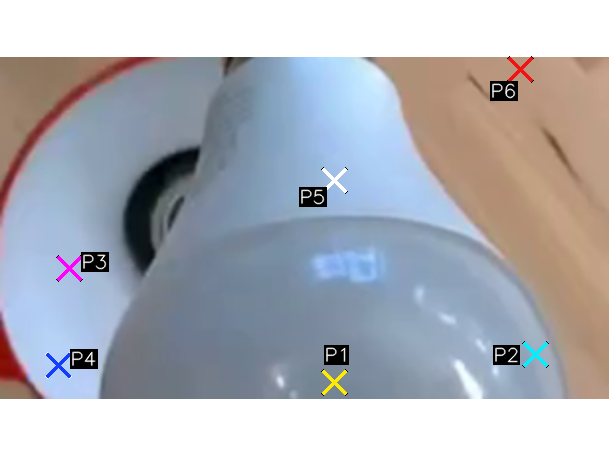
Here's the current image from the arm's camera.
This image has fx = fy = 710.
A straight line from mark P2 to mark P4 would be 0.15 m long.
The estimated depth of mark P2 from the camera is 0.07 m.
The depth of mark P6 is 0.35 m.
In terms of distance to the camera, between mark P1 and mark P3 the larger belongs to mark P3.
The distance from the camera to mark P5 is 0.08 m.
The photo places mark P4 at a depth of 0.19 m.
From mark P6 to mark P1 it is 0.31 m.
